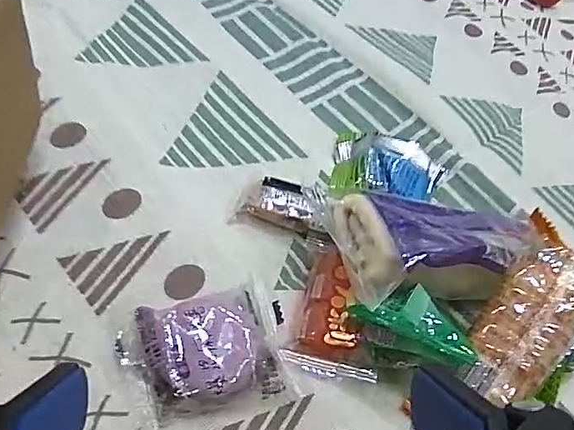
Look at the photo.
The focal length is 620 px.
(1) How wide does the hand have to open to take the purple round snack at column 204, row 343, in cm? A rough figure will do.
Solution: 4
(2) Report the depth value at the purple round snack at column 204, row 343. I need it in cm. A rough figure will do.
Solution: 22
